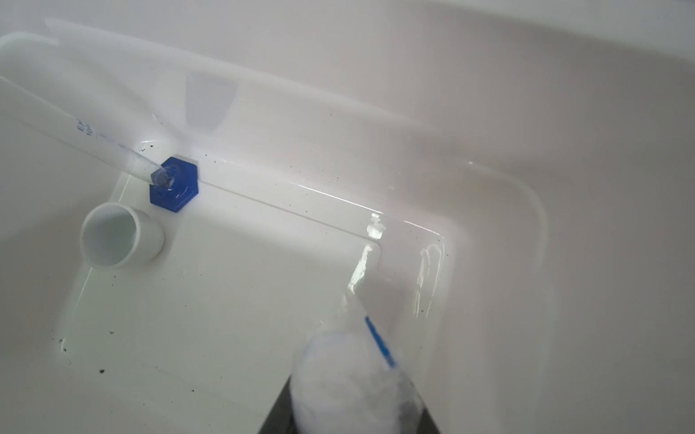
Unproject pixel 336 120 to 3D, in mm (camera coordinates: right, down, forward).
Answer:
(-5, -39, 130)

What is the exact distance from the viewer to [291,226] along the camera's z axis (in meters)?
0.233

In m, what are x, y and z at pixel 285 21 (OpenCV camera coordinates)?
(-0.018, -0.053, 0.087)

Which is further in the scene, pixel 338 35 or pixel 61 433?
pixel 61 433

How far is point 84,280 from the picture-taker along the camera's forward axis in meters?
0.240

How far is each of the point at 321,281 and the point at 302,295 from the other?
17 mm

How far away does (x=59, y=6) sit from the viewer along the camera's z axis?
0.122 metres

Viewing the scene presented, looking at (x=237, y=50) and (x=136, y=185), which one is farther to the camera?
(x=136, y=185)

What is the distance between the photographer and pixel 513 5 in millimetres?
63

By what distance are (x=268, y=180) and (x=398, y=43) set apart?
6.92 inches

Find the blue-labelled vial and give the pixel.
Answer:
[351, 408]

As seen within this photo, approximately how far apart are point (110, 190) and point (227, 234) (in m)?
0.105

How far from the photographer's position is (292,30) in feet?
0.294

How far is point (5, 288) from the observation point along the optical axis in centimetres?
19.6

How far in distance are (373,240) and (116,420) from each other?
0.751 ft

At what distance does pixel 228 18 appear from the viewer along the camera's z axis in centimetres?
9.5

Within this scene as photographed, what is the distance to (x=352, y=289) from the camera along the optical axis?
0.730 feet
